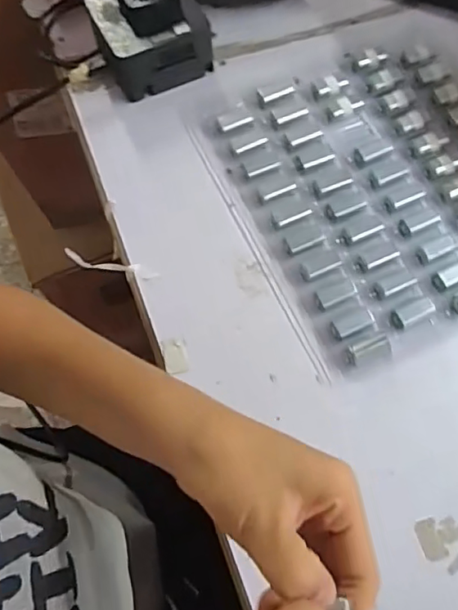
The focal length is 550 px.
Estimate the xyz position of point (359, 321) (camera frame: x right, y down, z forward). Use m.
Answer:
(0.090, 0.012, 0.369)

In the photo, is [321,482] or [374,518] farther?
[374,518]

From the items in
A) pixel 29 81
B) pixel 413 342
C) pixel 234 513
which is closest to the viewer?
pixel 234 513

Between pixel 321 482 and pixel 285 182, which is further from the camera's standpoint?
pixel 285 182

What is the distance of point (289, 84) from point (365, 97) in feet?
0.207

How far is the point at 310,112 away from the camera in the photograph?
0.440m

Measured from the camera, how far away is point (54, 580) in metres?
0.269

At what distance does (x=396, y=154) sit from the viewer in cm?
42.2

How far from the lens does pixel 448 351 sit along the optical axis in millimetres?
360

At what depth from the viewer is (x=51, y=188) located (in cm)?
72.4

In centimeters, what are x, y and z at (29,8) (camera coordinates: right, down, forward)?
(-16.9, -25.3, 49.6)

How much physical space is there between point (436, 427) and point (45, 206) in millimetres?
585

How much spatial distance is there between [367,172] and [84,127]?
8.83 inches

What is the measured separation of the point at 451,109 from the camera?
1.432 ft

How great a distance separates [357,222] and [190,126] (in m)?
0.154

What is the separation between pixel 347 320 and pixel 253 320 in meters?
0.065

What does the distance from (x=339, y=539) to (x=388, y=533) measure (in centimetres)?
11.5

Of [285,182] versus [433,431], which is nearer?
[433,431]

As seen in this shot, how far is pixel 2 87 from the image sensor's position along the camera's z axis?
1.918 feet

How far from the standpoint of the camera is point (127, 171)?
42.9 centimetres

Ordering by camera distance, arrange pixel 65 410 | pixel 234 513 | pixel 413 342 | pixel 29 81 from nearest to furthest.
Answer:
pixel 234 513, pixel 65 410, pixel 413 342, pixel 29 81

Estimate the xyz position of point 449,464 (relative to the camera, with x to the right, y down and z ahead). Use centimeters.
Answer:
(14.1, 10.3, 33.6)

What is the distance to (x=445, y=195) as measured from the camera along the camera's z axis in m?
0.404
